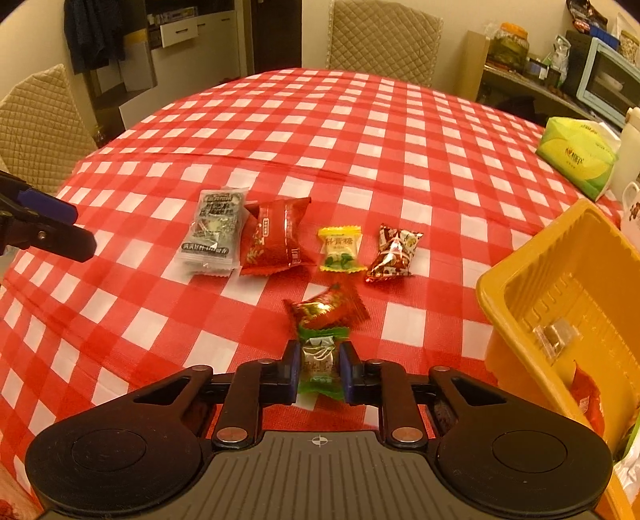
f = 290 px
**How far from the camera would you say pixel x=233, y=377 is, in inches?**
approx. 3.2in

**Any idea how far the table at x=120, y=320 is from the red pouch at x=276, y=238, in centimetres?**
approx. 13.2cm

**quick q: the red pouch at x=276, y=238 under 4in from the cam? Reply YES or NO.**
NO

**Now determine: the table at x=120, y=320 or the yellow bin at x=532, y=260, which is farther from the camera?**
the table

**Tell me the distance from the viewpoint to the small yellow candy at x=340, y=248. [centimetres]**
approx. 21.4cm

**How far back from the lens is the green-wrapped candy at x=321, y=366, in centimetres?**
approx. 13.9cm

